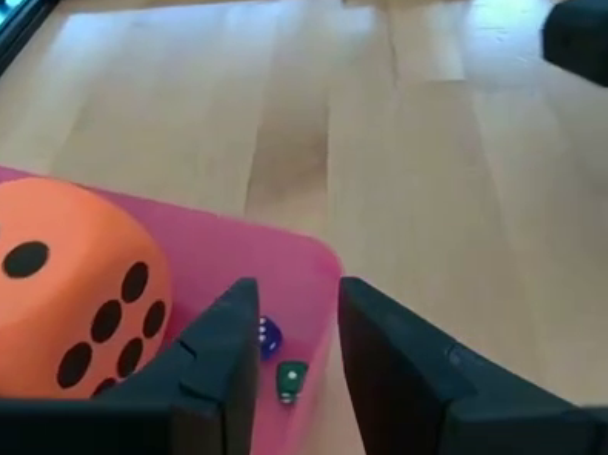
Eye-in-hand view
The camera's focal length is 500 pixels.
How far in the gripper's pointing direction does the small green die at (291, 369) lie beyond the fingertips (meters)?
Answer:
Around 0.079 m to go.
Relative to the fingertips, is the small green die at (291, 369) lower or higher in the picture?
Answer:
In the picture, the small green die at (291, 369) appears lower than the fingertips.
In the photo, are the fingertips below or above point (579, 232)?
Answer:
The fingertips appear below point (579, 232) in the photo.
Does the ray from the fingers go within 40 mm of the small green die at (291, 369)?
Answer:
no
